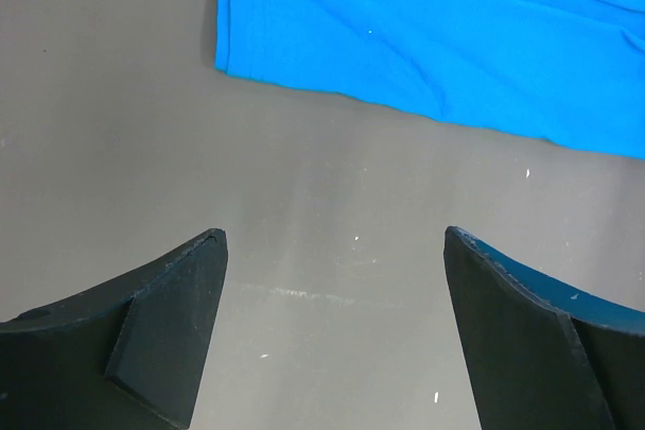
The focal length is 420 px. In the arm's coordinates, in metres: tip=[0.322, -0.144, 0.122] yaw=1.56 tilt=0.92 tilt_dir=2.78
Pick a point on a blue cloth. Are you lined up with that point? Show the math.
Blue cloth: at (522, 33)
Where the gripper would land if lowered vertically: (261, 212)
Offset right in the picture ≈ 0.192 m
Offset up in the picture ≈ 0.126 m
Picture right, in the arm's axes = (cos(yaw), sin(yaw)) = (cos(1.56), sin(1.56)) = (0.011, 1.000)
Picture up, in the arm's axes = (-sin(yaw), cos(yaw)) = (-1.000, 0.011)
Move = offset right × picture right + offset up × picture up = 0.192 × (0.011, 1.000) + 0.126 × (-1.000, 0.011) = (-0.124, 0.193) m
Goal = tip + move = (0.322, -0.144) + (-0.124, 0.193) = (0.198, 0.049) m
Length of the move = √((-0.124)² + 0.193²) = 0.229 m
Lined up (within 0.02 m)? 0.229 ≥ 0.02, so no
